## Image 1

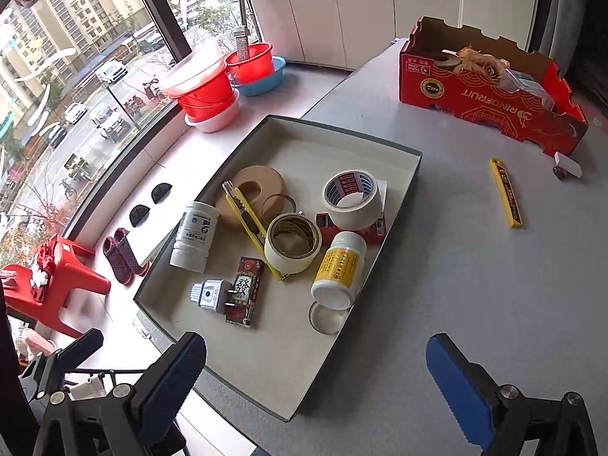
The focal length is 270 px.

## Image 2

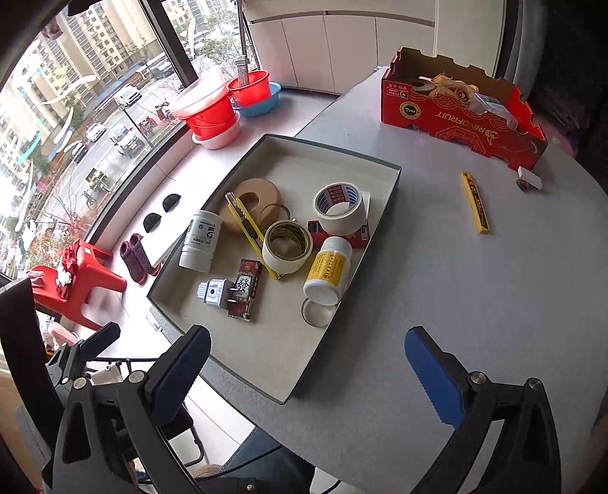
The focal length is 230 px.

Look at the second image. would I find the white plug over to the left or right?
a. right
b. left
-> b
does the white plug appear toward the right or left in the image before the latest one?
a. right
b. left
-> b
